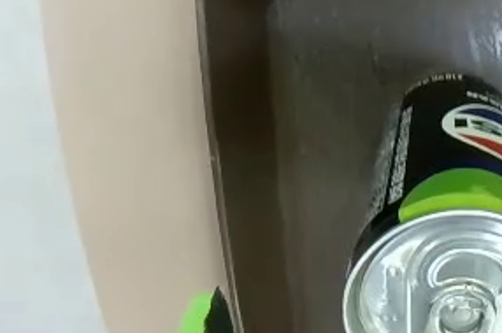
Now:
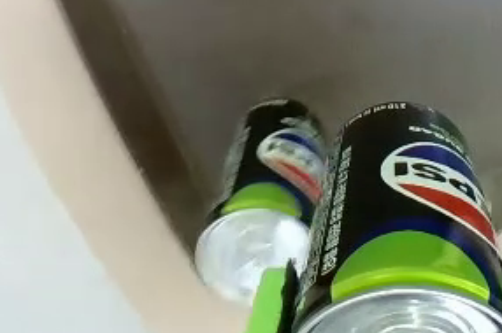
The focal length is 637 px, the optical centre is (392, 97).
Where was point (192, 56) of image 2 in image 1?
out of view
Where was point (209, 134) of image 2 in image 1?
out of view
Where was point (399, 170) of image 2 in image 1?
moved
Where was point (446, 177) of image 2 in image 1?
moved
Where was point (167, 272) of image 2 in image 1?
out of view
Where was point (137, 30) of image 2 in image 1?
out of view
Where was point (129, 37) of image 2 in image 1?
out of view
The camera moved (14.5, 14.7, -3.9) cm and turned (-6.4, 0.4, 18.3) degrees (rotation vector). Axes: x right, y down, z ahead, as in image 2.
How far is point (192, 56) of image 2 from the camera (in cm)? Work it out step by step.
Same point in image 1: out of view, so can't triangulate
Estimated depth ≈ 34.6 cm
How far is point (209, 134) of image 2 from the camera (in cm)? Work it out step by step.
Same point in image 1: out of view, so can't triangulate
Estimated depth ≈ 36.6 cm
